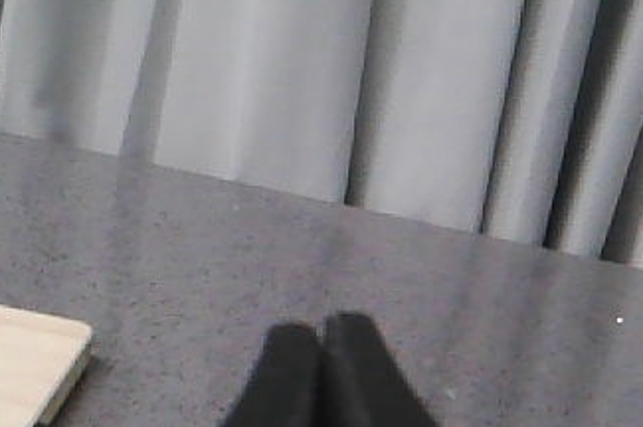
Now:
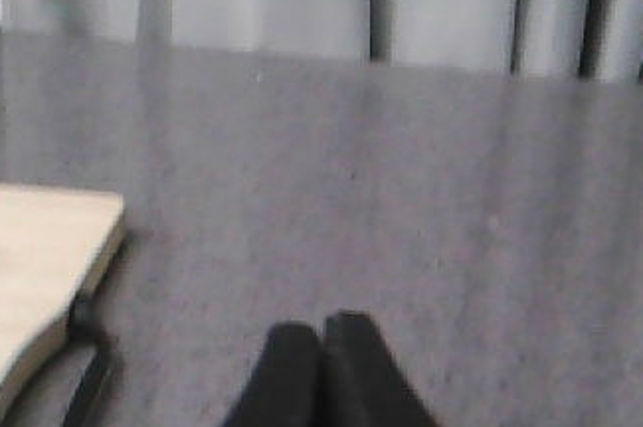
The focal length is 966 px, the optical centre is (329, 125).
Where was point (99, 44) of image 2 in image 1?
[83, 157]
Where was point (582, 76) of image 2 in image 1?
[547, 247]
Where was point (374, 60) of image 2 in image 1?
[349, 205]
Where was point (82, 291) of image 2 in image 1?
[40, 422]
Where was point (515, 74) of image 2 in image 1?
[483, 235]
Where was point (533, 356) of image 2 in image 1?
out of view
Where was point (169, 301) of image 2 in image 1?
out of view
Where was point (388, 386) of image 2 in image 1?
on the gripper
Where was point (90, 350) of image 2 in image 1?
out of view
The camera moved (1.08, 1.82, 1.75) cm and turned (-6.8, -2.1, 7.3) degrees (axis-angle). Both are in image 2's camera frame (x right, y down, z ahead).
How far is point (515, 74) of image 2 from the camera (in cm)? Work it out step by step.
Same point in image 1: (483, 235)
Lens distortion: small
Without the rotation = (483, 235) rotated by (6.8, 2.1, -7.3) degrees = (524, 98)
Parallax in y = 98 - 74 = 24 px
Pixels from centre = 98 - 125 = -27 px
Depth = (focal length * move down - pixels from centre * move ahead) / parallax = (966 * 1.82 - (-27) * 1.75) / 24 = (1758.12 - (-47.25)) / 24 = 1805.37 / 24 = 75.2 cm
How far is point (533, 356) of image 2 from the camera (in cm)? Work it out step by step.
Same point in image 1: out of view, so can't triangulate
Depth: about 38.8 cm
